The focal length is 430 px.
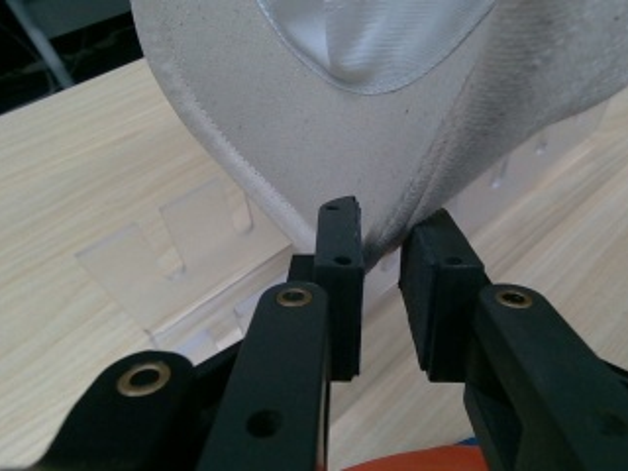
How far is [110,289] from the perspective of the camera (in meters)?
0.189

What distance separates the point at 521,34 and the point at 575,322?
17.3 cm

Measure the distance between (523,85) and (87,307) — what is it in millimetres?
240

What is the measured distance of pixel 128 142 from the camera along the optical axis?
1.096 ft

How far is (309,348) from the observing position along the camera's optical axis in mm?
63

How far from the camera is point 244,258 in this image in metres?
0.227

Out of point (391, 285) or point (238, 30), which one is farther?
point (391, 285)

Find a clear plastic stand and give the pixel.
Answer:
(130,271)

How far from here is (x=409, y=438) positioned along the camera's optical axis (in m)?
0.174

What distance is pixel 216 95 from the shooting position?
167 mm

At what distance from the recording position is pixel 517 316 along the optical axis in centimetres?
6.8

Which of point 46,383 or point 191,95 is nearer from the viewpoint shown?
point 191,95

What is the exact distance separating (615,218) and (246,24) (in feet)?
0.722

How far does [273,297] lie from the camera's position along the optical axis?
2.98 inches

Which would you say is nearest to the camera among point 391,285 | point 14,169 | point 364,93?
point 364,93

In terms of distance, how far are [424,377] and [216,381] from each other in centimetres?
14.3

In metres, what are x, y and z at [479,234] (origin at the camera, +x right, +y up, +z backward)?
(0.094, 0.001, -0.234)

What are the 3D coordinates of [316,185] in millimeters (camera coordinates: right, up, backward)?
(1, 19, -161)
